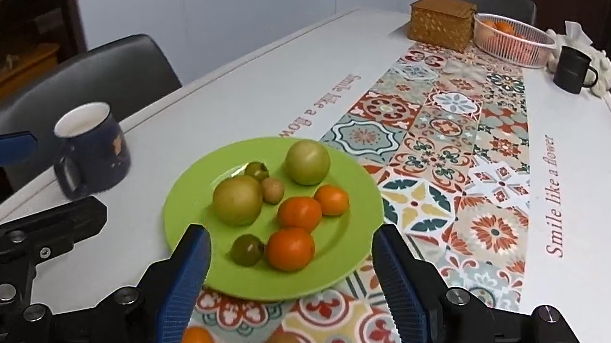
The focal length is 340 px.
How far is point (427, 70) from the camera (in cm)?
65.5
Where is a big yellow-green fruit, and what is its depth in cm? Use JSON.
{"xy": [236, 203], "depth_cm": 30.0}
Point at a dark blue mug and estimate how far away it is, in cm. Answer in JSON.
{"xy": [91, 162], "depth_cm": 34.2}
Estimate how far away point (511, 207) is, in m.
0.33
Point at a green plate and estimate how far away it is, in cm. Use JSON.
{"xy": [342, 237], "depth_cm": 30.2}
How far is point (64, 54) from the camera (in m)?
0.93
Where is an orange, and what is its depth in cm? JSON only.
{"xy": [291, 247], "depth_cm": 26.3}
